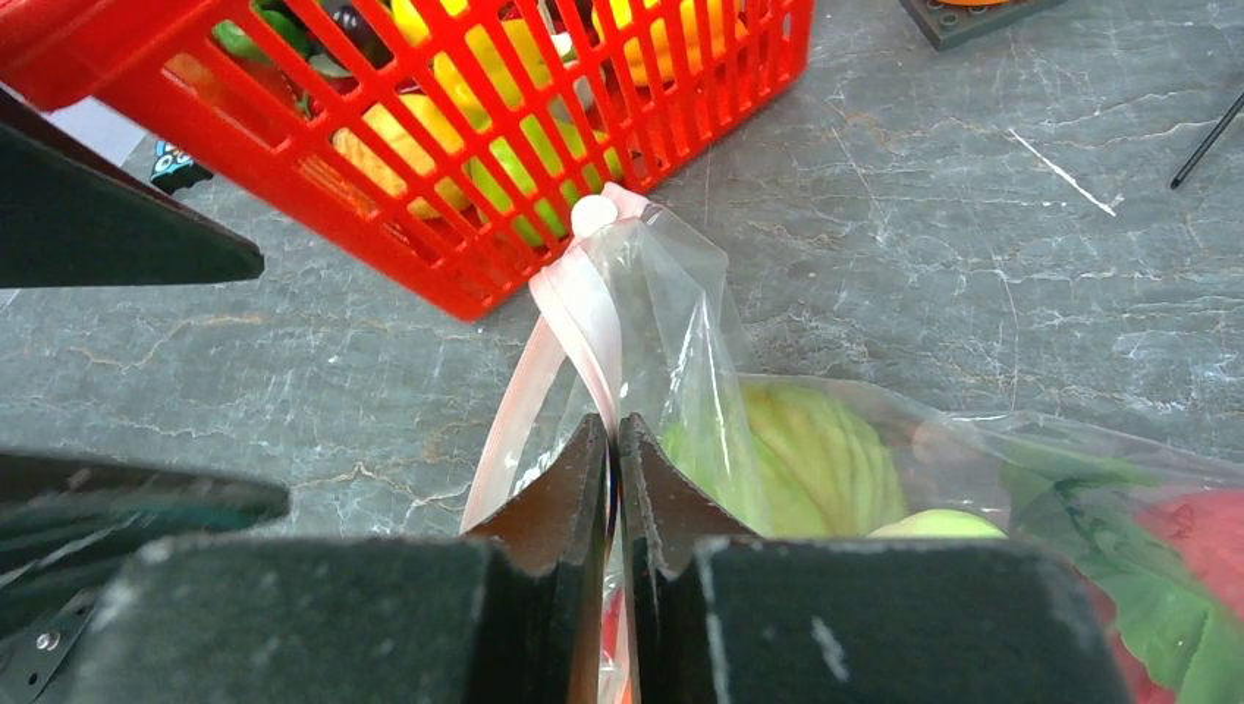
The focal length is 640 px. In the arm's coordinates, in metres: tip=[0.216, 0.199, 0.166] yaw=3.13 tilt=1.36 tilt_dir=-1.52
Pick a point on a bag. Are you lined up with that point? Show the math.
Bag: at (831, 461)
Going straight down, the gripper lands at: (612, 425)
Gap right in the image ≈ 0.052 m
Gap up in the image ≈ 0.027 m (measured parallel to the ground, though from here the point appears below the landing spot)
Image right, in the arm's axes = (cos(yaw), sin(yaw)) = (cos(3.13), sin(3.13)) = (-1.000, 0.012)
Image up, in the arm's axes = (-sin(yaw), cos(yaw)) = (-0.012, -1.000)
Move = gap right × image right + gap up × image up = 0.052 × (-1.000, 0.012) + 0.027 × (-0.012, -1.000) = (-0.052, -0.026) m
New position = tip + move = (0.216, 0.199) + (-0.052, -0.026) = (0.164, 0.173) m
Length of the move = √((-0.052)² + (-0.026)²) = 0.058 m
Lined up (within 0.02 m)? 0.058 ≥ 0.02, so no
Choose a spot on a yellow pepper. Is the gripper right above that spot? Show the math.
Yellow pepper: at (659, 33)
Going straight down, the gripper lands at: (612, 425)
Gap right in the image ≈ 0.002 m
Gap up in the image ≈ 0.219 m
Image right, in the arm's axes = (cos(yaw), sin(yaw)) = (cos(3.13), sin(3.13)) = (-1.000, 0.012)
Image up, in the arm's axes = (-sin(yaw), cos(yaw)) = (-0.012, -1.000)
Move = gap right × image right + gap up × image up = 0.002 × (-1.000, 0.012) + 0.219 × (-0.012, -1.000) = (-0.005, -0.219) m
New position = tip + move = (0.216, 0.199) + (-0.005, -0.219) = (0.211, -0.020) m
Length of the move = √((-0.005)² + (-0.219)²) = 0.219 m
Lined up (within 0.02 m)? 0.219 ≥ 0.02, so no
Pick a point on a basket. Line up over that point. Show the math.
Basket: at (426, 135)
Going straight down, the gripper lands at: (612, 425)
Gap right in the image ≈ -0.085 m
Gap up in the image ≈ 0.138 m
Image right, in the arm's axes = (cos(yaw), sin(yaw)) = (cos(3.13), sin(3.13)) = (-1.000, 0.012)
Image up, in the arm's axes = (-sin(yaw), cos(yaw)) = (-0.012, -1.000)
Move = gap right × image right + gap up × image up = -0.085 × (-1.000, 0.012) + 0.138 × (-0.012, -1.000) = (0.083, -0.139) m
New position = tip + move = (0.216, 0.199) + (0.083, -0.139) = (0.299, 0.060) m
Length of the move = √(0.083² + (-0.139)²) = 0.162 m
Already lined up (within 0.02 m)? 0.162 ≥ 0.02, so no
